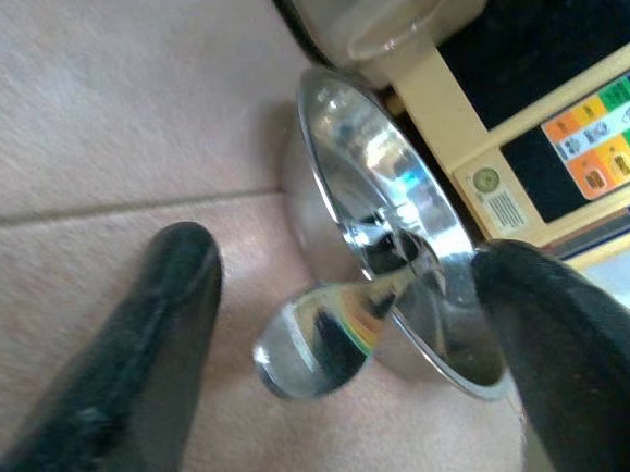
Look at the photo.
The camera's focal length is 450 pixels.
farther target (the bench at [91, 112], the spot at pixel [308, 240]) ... The spot at pixel [308, 240].
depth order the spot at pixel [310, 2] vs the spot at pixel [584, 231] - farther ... The spot at pixel [584, 231].
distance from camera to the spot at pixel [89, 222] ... 4.0 inches.
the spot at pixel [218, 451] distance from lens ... 3.9 inches.
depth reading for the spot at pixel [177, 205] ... 5.0 inches.
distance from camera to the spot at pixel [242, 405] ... 4.3 inches.
